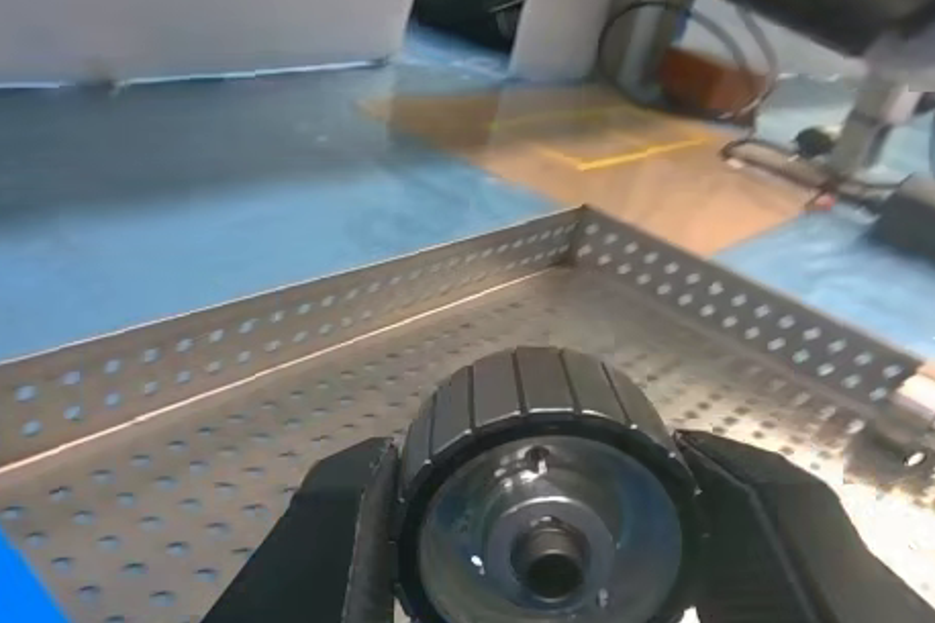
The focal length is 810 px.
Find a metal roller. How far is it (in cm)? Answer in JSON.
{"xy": [548, 530], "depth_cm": 9.3}
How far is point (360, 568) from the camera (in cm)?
7.8
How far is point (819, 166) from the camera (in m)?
0.942
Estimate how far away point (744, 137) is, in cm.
94.8
